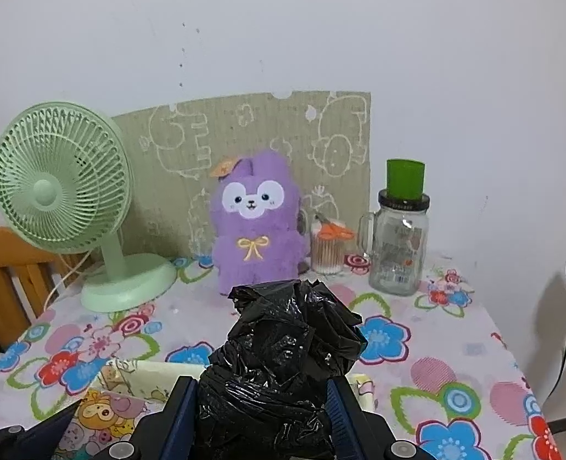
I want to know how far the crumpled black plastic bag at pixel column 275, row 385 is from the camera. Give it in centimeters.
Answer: 10.2cm
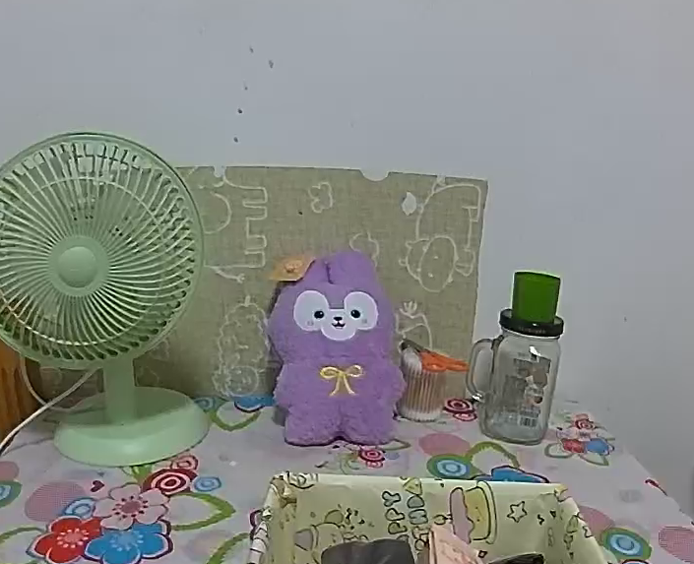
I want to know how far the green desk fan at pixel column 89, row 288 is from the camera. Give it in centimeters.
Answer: 48.4cm
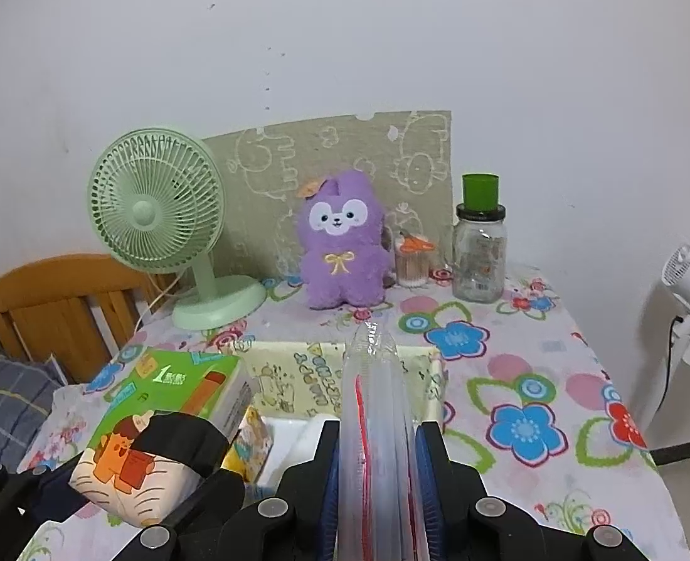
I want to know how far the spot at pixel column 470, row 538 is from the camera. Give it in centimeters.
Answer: 6.4cm
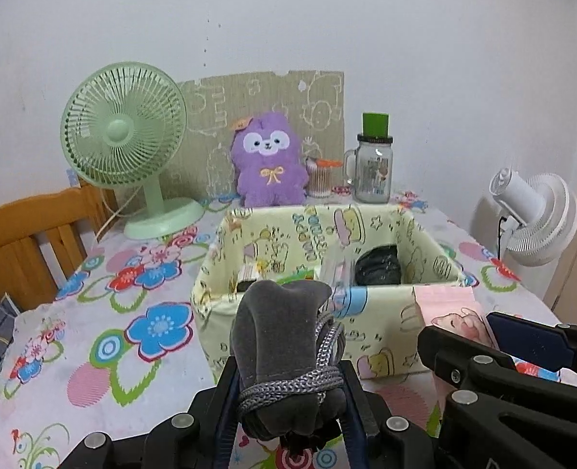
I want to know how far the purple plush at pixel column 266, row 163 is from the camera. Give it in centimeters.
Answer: 56.4cm
